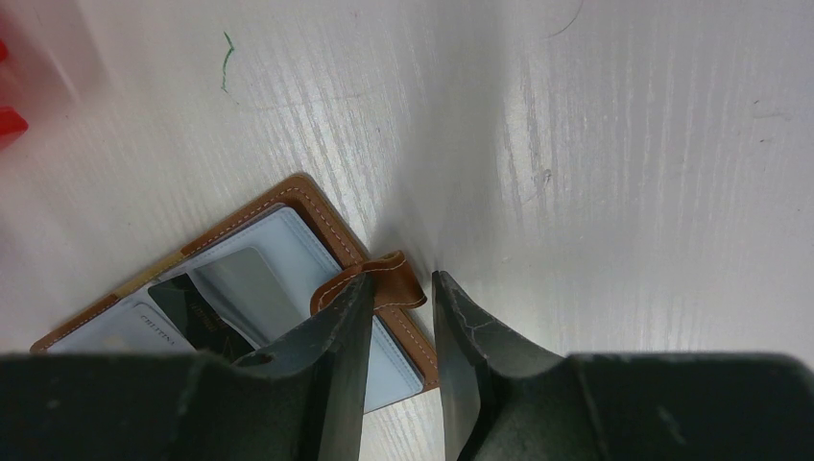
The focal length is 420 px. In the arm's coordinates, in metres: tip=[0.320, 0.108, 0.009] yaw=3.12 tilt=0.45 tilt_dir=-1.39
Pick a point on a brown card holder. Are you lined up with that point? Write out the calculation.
Brown card holder: pixel (399, 295)
Where the gripper would land: (400, 278)
Offset right in the image ≈ 0.000 m
Offset up in the image ≈ -0.007 m
Image right, in the arm's axes = (cos(yaw), sin(yaw)) = (cos(3.12), sin(3.12)) = (-1.000, 0.022)
Image up, in the arm's axes = (-sin(yaw), cos(yaw)) = (-0.022, -1.000)
Move = offset right · image right + offset up · image up = 0.000 · (-1.000, 0.022) + (-0.007) · (-0.022, -1.000) = (0.000, 0.007) m
Target = tip + move = (0.320, 0.108) + (0.000, 0.007) = (0.320, 0.115) m
Distance to move = √(0.000² + 0.007²) = 0.007 m
Lined up (within 0.02 m)? 0.007 < 0.02, so yes
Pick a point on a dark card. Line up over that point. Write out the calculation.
Dark card: pixel (210, 335)
Where the gripper would land: (400, 278)
Offset right in the image ≈ -0.076 m
Offset up in the image ≈ -0.031 m
Image right, in the arm's axes = (cos(yaw), sin(yaw)) = (cos(3.12), sin(3.12)) = (-1.000, 0.022)
Image up, in the arm's axes = (-sin(yaw), cos(yaw)) = (-0.022, -1.000)
Move = offset right · image right + offset up · image up = -0.076 · (-1.000, 0.022) + (-0.031) · (-0.022, -1.000) = (0.077, 0.029) m
Target = tip + move = (0.320, 0.108) + (0.077, 0.029) = (0.397, 0.137) m
Distance to move = √(0.077² + 0.029²) = 0.082 m
Already lined up (within 0.02 m)? 0.082 ≥ 0.02, so no
